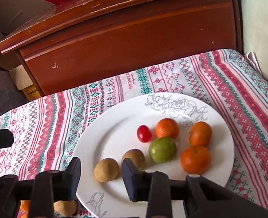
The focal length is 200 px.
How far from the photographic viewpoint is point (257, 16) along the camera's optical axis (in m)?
0.280

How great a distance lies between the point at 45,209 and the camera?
5.9cm

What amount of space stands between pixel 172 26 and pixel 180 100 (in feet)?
0.468

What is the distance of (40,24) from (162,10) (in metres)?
0.215

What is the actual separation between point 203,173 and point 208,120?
7.7cm

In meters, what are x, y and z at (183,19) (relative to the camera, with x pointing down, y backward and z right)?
(-0.160, -0.332, 0.095)

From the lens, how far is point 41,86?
0.414 meters

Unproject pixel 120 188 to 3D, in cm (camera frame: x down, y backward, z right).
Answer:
(9.1, -22.0, -1.4)

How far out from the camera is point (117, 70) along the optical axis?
15.54 inches

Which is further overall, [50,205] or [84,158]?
[84,158]

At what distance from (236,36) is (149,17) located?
184mm

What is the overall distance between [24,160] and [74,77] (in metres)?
0.195

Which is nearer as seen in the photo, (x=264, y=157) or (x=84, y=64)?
(x=264, y=157)

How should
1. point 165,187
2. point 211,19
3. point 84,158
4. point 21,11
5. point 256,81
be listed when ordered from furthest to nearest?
point 21,11 → point 211,19 → point 256,81 → point 84,158 → point 165,187

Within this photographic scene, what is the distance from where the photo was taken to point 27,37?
322mm

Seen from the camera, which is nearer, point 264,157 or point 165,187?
point 165,187

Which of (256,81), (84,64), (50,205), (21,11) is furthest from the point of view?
(21,11)

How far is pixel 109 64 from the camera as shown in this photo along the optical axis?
1.268 feet

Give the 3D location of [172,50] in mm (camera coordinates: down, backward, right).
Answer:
(-111, -372, 76)

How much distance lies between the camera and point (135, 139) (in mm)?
273

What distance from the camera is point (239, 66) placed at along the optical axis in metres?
0.329

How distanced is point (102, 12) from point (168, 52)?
145 millimetres

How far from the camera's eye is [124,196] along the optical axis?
0.691ft
